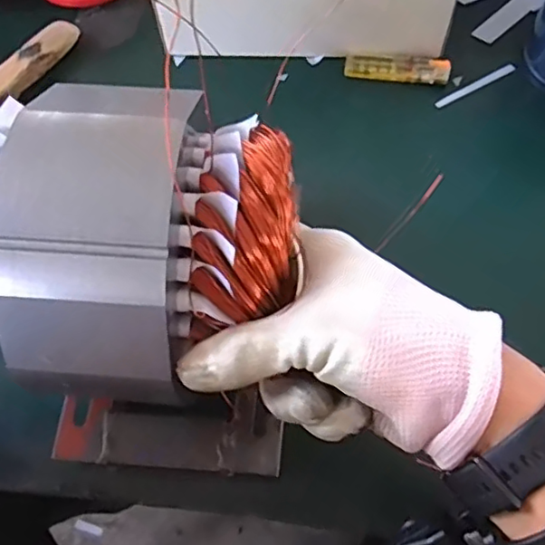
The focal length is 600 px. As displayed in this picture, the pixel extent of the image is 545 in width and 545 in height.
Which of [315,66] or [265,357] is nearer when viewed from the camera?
[265,357]

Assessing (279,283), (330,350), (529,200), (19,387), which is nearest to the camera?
(330,350)

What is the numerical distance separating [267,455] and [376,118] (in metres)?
0.298

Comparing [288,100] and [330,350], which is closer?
[330,350]

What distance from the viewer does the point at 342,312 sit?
9.13 inches

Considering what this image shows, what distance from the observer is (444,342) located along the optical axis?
220 mm

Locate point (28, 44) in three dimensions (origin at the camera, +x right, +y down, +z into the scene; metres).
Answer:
(-0.208, -0.195, 0.507)

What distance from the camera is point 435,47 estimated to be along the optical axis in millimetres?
497

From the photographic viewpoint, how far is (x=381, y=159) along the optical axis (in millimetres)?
501

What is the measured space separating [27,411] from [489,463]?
0.313 metres

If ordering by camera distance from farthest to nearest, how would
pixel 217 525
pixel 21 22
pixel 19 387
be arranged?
pixel 217 525 → pixel 21 22 → pixel 19 387

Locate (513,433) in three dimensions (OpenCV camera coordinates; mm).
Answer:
(88, 58, 218)

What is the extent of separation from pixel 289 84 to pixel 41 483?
359 mm

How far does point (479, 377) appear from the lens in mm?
215

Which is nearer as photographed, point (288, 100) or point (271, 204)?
point (271, 204)

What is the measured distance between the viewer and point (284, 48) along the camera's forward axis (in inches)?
19.55

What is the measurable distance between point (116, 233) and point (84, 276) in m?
0.022

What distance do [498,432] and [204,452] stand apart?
0.606 feet

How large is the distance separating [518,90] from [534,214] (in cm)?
10.8

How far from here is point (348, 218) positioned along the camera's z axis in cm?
50.5

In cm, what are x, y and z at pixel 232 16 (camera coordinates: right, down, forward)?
(-3.1, -20.1, 46.6)

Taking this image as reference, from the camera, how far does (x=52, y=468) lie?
1.276ft

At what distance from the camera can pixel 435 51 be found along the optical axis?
19.64 inches
